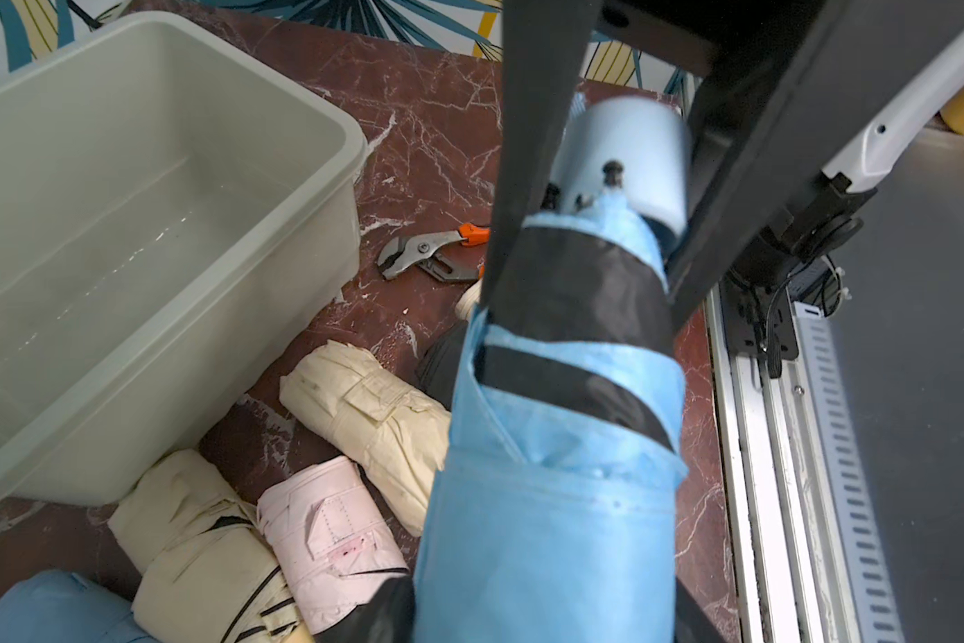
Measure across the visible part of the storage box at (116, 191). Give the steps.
Actual span ≈ 31.1 cm
Endpoints: (116, 21), (116, 499)
Span in the image = 499 − 21 = 478 px
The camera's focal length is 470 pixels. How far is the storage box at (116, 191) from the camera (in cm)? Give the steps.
Depth = focal length × actual span / span in the image = 470 × 31.1 / 478 = 30.6 cm
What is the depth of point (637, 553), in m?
0.069
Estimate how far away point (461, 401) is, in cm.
8.1
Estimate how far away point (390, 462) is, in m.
0.321
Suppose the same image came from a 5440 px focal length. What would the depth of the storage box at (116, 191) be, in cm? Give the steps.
Depth = focal length × actual span / span in the image = 5440 × 31.1 / 478 = 353.9 cm
